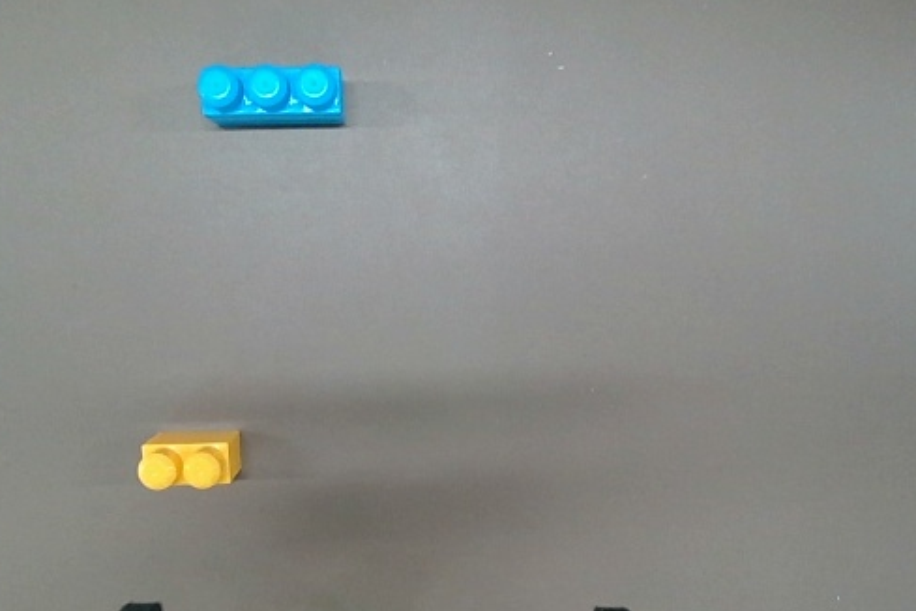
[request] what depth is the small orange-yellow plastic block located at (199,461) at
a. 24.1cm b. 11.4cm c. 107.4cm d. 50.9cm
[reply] d.
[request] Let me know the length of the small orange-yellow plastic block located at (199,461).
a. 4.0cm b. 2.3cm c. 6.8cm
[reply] c.
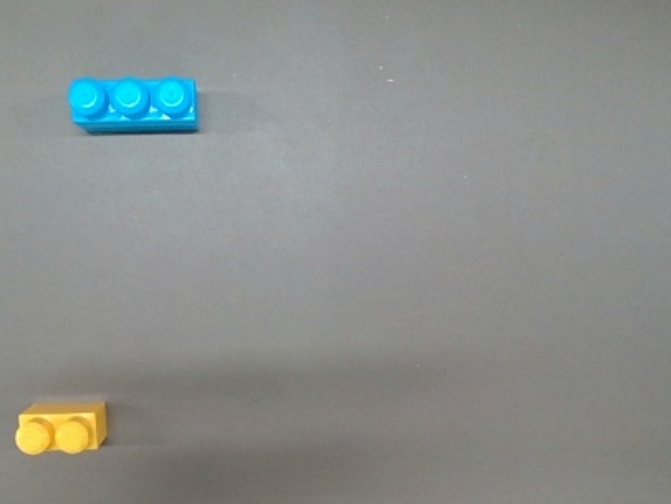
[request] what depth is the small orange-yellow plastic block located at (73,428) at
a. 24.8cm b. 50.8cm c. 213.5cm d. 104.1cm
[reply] b.
